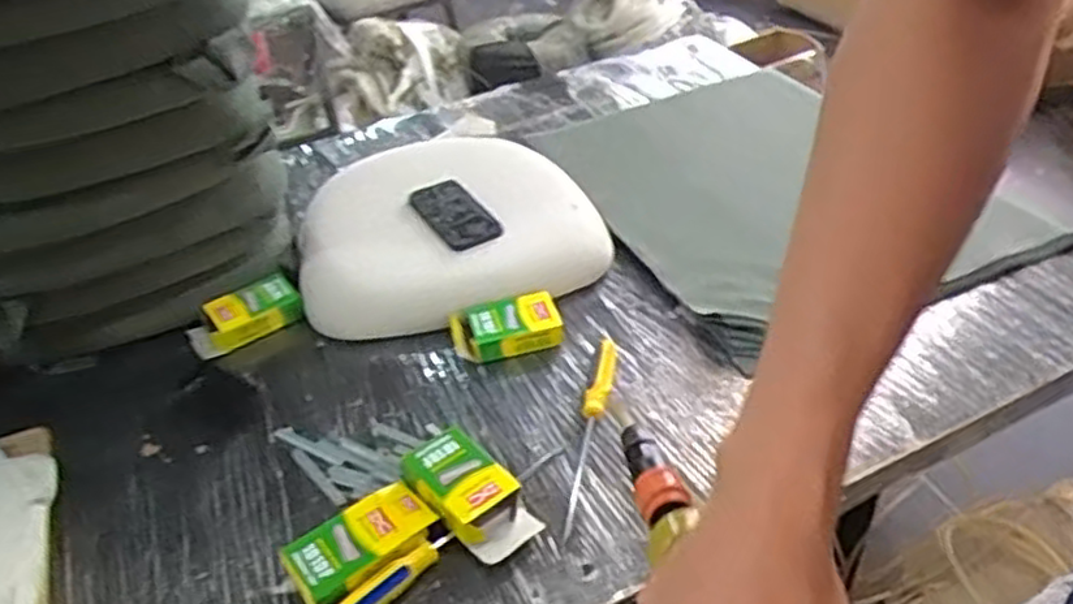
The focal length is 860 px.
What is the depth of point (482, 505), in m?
0.871
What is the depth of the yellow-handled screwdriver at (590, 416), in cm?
97.7
